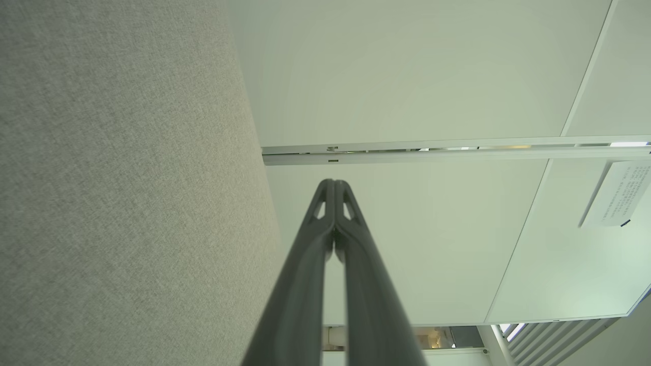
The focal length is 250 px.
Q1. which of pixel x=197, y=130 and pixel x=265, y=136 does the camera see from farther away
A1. pixel x=265, y=136

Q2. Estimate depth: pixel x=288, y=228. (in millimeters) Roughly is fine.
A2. 1021 millimetres

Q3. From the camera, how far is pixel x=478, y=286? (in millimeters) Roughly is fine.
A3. 1151 millimetres

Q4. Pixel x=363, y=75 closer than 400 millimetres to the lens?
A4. no

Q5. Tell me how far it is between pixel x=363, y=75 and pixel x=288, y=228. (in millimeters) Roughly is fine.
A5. 653 millimetres

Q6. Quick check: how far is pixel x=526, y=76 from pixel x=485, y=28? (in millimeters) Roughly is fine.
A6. 186 millimetres

